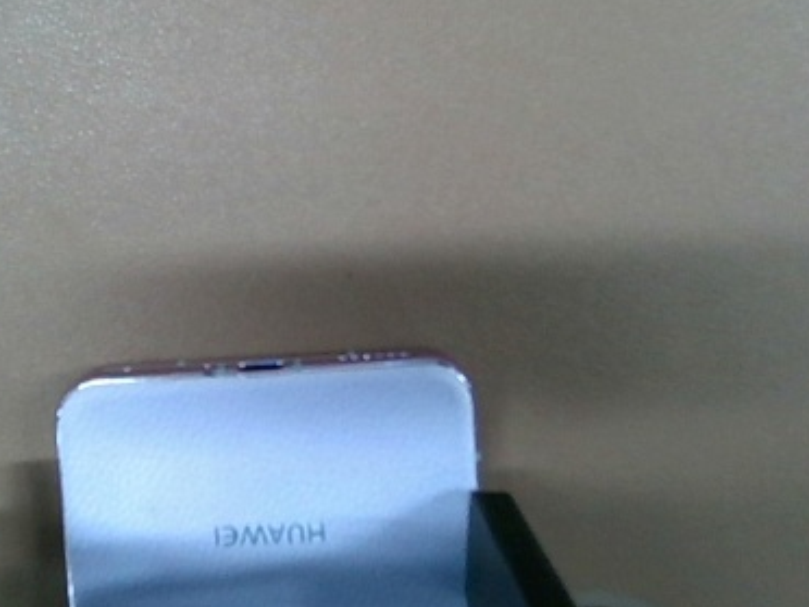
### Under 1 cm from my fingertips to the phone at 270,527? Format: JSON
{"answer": false}

